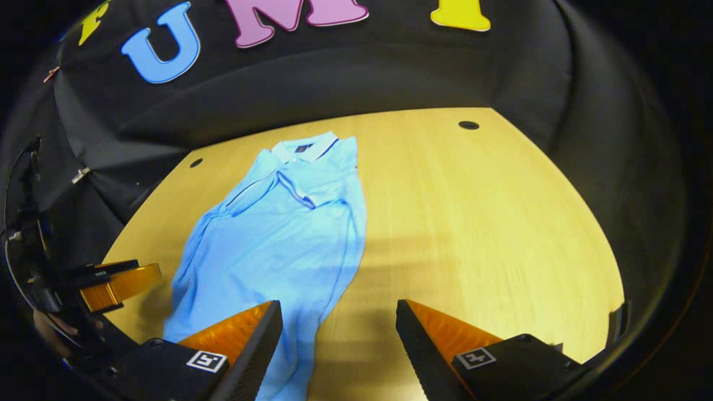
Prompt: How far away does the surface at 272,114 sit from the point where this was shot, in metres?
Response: 0.658

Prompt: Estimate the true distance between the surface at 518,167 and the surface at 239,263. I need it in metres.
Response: 0.535

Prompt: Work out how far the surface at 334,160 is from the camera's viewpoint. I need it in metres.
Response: 0.499

